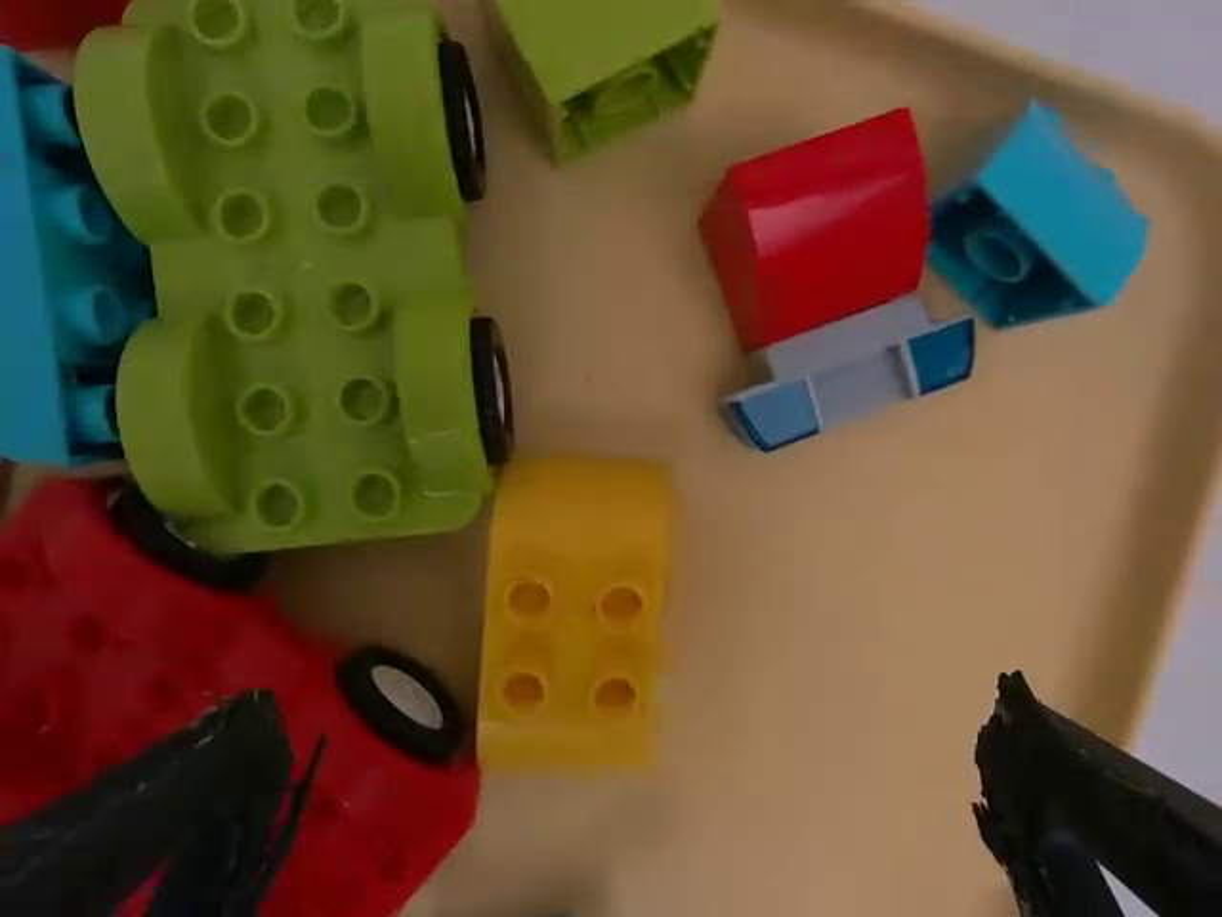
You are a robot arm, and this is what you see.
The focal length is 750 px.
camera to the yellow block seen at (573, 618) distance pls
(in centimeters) 13.4 centimeters
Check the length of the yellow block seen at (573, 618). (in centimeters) 5.8 centimeters
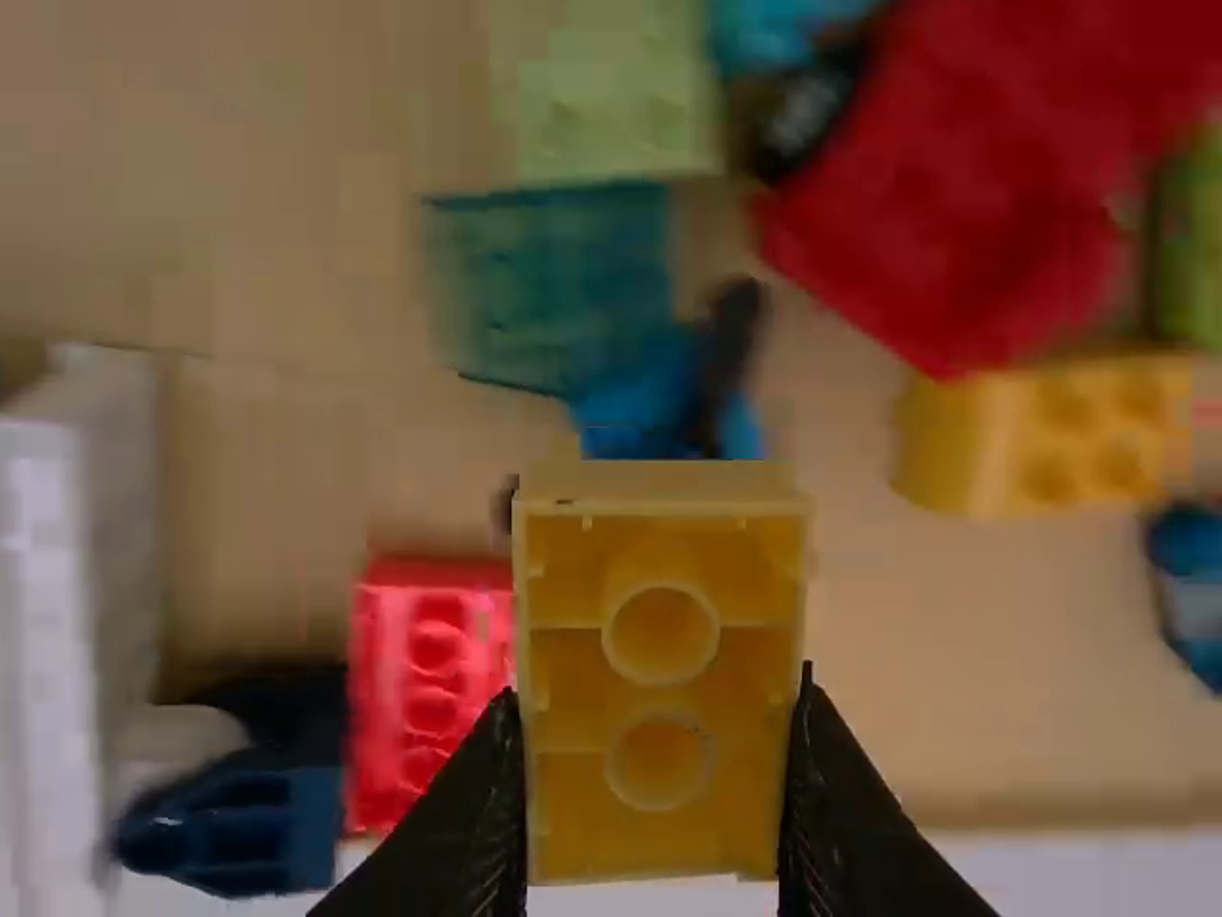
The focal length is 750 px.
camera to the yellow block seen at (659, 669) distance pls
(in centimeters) 8.2 centimeters
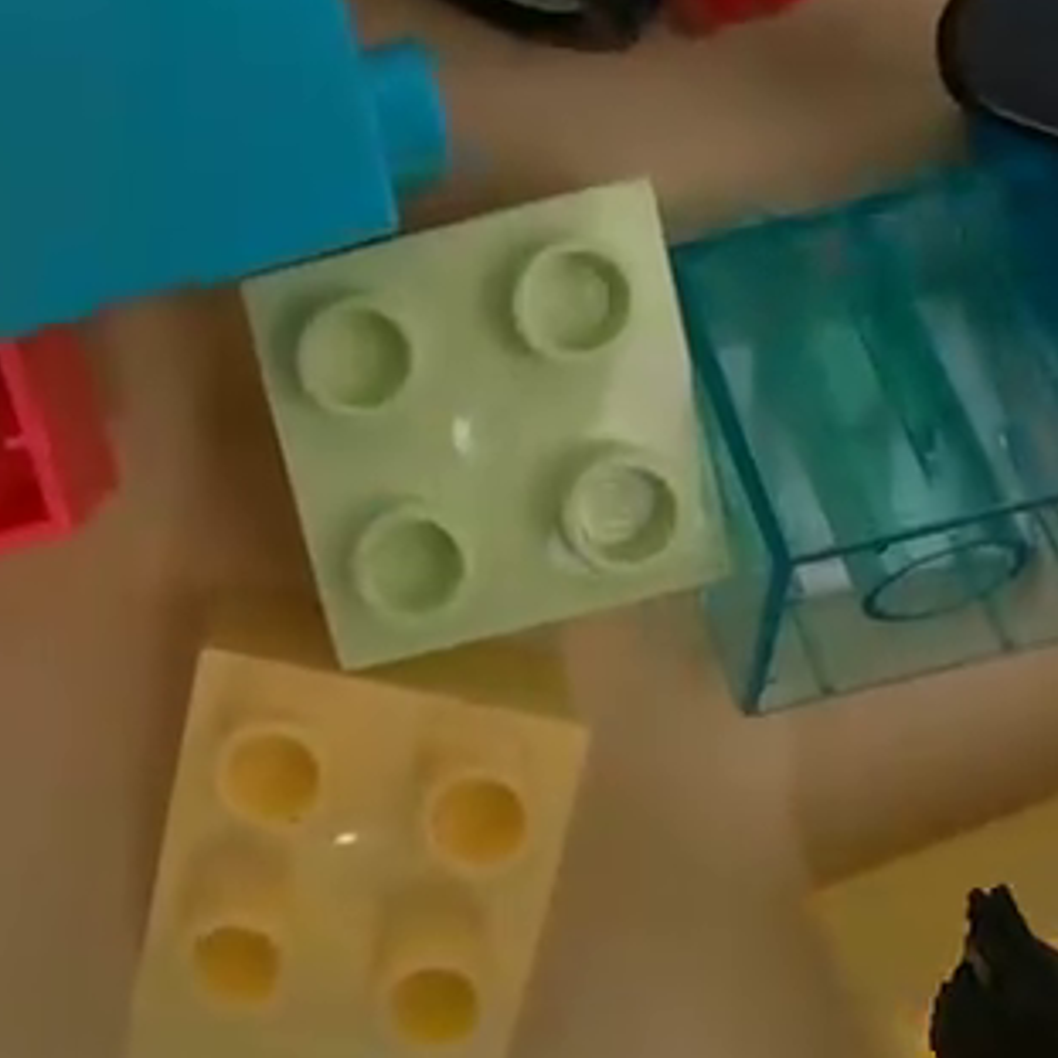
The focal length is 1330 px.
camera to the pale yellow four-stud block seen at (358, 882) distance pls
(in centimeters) 11.0 centimeters
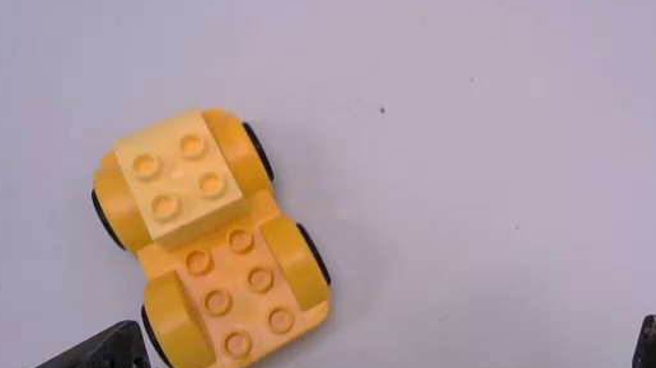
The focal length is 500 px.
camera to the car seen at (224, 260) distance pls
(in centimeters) 17.5 centimeters
